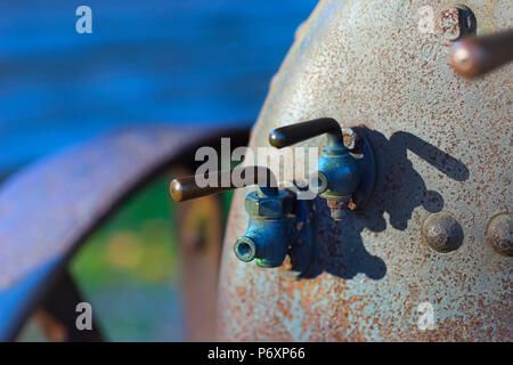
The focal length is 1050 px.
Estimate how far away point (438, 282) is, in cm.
77.3
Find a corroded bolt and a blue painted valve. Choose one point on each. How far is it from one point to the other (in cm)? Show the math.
Corroded bolt: at (442, 232), depth ≈ 76.2 cm
Blue painted valve: at (265, 217), depth ≈ 77.2 cm
Offset in the image plane ≈ 13.0 cm
Depth offset = 77.2 − 76.2 = 1.0 cm
Distance = √(offset in the image plane² + depth offset²) = √(13.0² + 1.0²) = 13.0 cm
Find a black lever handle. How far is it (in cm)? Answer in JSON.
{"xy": [225, 183], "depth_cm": 70.6}
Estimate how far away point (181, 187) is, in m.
0.690
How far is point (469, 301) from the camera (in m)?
0.770
